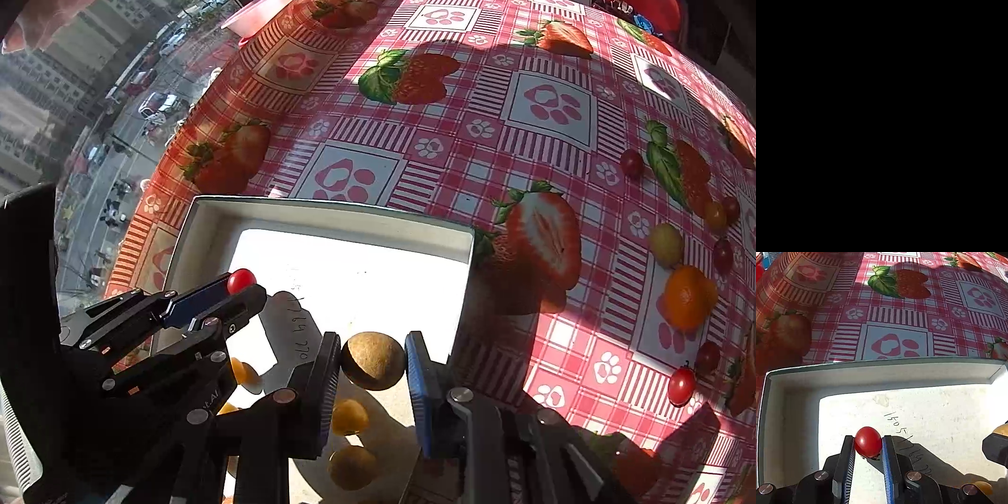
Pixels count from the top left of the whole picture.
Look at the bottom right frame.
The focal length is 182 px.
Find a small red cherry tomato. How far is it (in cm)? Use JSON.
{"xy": [867, 440], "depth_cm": 11.3}
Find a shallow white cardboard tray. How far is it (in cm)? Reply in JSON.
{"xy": [878, 374], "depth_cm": 14.4}
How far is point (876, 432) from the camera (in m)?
0.118
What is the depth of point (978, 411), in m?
0.147
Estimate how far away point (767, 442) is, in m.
0.121
